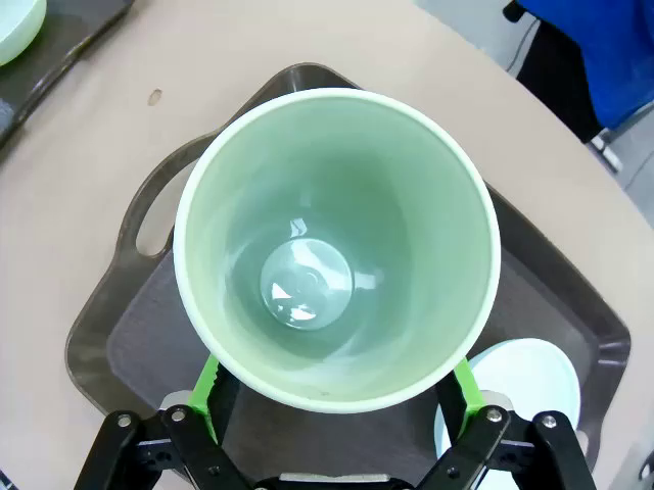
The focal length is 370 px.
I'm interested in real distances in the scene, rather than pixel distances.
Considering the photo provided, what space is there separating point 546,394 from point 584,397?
0.354 ft

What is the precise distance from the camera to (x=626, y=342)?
25.6 cm

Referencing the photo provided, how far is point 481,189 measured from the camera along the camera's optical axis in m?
0.100

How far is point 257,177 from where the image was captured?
0.129m

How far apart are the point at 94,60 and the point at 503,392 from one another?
0.423 meters

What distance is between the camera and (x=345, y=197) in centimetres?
15.2

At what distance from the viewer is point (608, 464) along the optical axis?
0.262 metres

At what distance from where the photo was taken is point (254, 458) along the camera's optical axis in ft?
0.735

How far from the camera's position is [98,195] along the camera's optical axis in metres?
0.243

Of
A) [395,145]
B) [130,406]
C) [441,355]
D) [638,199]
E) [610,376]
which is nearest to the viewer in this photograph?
[441,355]

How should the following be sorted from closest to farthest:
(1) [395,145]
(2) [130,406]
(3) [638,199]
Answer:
(1) [395,145], (2) [130,406], (3) [638,199]

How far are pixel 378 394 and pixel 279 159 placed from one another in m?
0.085

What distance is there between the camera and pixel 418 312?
4.89 inches

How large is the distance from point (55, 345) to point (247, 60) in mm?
275

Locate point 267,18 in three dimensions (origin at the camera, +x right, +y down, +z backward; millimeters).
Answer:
(-58, -212, -285)

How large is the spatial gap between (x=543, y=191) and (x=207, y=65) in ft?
1.020

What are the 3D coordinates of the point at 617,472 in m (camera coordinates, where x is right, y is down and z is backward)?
(0.311, 0.237, -0.262)

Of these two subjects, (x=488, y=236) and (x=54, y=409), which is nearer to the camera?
(x=488, y=236)

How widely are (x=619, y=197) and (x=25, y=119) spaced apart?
0.598 meters

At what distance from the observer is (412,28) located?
30.4 centimetres

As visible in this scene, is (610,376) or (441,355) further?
(610,376)

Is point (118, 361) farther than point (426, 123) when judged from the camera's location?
Yes

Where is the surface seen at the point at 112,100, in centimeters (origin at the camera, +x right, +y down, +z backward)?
(-18.3, -12.9, -25.6)
